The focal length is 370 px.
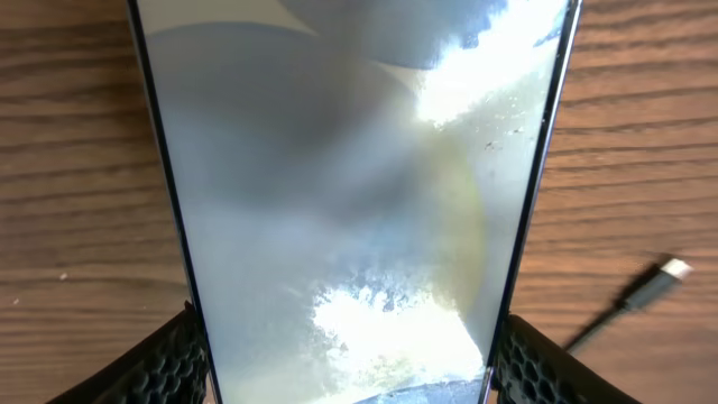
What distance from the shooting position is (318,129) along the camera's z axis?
0.068 m

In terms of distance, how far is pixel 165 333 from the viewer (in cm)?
7.7

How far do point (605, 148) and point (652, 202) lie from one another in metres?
0.037

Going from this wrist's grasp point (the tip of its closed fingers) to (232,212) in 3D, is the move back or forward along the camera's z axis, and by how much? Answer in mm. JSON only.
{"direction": "back", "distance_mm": 20}

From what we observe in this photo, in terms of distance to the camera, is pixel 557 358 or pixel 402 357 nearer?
pixel 557 358

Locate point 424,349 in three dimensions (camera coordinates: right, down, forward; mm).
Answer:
(16, 36, 89)

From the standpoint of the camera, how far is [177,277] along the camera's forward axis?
0.124 meters

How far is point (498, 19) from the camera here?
6.0cm

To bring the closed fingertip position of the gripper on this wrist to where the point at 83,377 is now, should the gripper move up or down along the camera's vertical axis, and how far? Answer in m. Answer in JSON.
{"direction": "down", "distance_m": 0.036}

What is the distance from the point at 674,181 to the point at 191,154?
16.1 cm

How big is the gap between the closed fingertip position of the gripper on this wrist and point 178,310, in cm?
7.5

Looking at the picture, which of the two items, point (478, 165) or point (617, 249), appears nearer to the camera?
point (478, 165)

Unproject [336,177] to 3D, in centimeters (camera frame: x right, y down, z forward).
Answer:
(-0.5, -0.5, 7.1)

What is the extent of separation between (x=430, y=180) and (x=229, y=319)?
0.186ft

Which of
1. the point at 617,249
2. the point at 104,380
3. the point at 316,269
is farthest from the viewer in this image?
the point at 617,249

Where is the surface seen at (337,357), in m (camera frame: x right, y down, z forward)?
(-0.006, 0.039, 0.091)

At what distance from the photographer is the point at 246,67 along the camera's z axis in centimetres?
6.3

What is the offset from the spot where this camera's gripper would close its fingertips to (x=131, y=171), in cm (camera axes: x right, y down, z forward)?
(-6.4, -4.3, 0.7)

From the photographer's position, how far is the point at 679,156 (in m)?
0.127

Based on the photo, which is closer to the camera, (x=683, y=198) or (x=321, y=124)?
(x=321, y=124)

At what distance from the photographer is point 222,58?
6.3 cm

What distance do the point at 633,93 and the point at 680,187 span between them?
0.166ft

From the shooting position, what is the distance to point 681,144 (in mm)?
124

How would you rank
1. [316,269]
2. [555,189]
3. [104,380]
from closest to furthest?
[104,380] < [316,269] < [555,189]

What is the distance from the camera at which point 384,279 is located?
81 mm

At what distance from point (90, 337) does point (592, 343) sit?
224 mm

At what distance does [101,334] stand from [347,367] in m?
0.101
